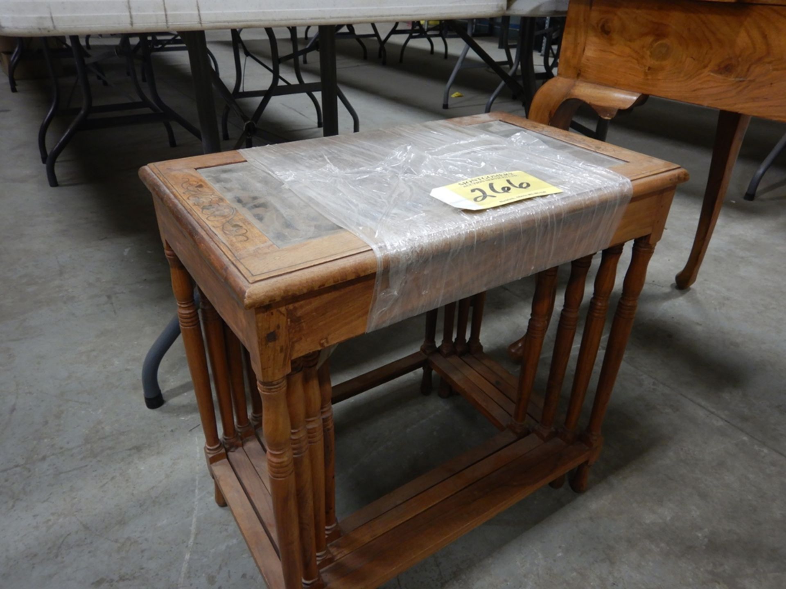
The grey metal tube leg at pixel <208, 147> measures 2.6 centimeters across.
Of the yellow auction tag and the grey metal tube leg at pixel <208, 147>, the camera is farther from the grey metal tube leg.
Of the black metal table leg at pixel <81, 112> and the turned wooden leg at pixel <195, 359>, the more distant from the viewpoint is the black metal table leg.
